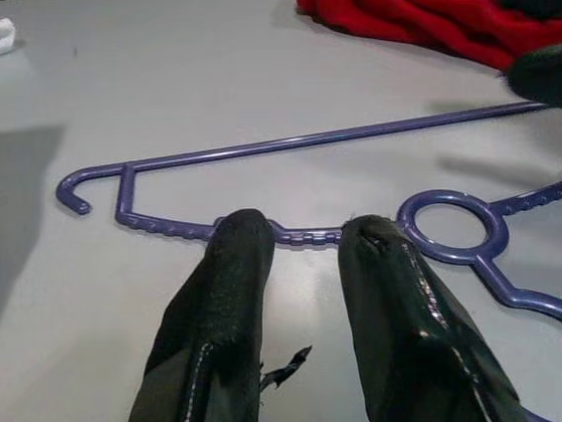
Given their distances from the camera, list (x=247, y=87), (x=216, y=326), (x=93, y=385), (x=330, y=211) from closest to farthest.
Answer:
(x=216, y=326)
(x=93, y=385)
(x=330, y=211)
(x=247, y=87)

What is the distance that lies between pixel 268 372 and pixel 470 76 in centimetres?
26.1

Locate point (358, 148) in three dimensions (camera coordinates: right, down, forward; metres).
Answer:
(0.044, -0.036, 0.234)

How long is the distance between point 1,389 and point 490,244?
0.634 feet

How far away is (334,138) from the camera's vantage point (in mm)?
239

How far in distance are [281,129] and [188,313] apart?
0.655 ft

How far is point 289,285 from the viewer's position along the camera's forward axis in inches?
6.43

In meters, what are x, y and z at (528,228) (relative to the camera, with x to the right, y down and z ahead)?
(0.110, 0.008, 0.182)

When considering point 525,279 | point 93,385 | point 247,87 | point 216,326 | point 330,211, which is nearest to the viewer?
point 216,326

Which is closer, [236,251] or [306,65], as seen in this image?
[236,251]

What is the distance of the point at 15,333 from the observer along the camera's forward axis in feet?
0.495

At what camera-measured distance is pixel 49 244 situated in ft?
0.609

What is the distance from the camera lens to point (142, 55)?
0.362 m

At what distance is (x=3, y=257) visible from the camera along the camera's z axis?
0.590 ft

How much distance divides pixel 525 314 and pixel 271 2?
431mm

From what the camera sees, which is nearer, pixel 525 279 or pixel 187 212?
pixel 525 279

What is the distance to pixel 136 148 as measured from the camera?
0.245m

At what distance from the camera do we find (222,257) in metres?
0.075

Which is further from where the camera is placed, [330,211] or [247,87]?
[247,87]

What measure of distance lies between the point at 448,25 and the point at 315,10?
139 mm

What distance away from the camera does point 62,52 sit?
38.4 centimetres

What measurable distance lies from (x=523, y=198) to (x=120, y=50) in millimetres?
357

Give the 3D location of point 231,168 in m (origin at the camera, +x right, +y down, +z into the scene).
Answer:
(-0.028, -0.023, 0.224)
